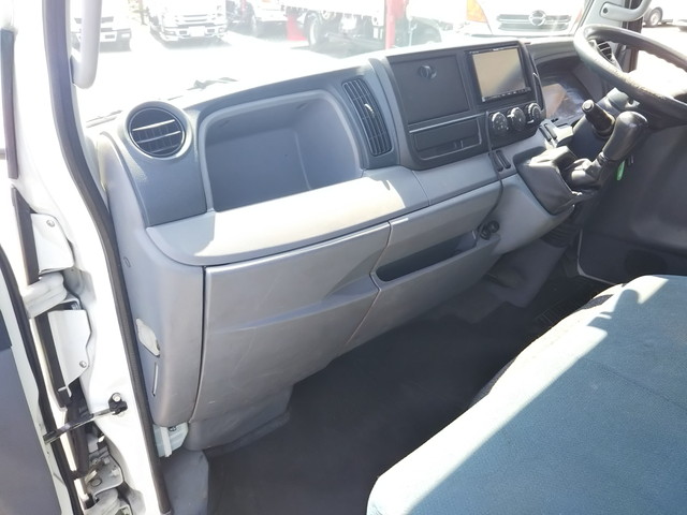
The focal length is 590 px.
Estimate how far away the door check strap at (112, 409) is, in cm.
78.6
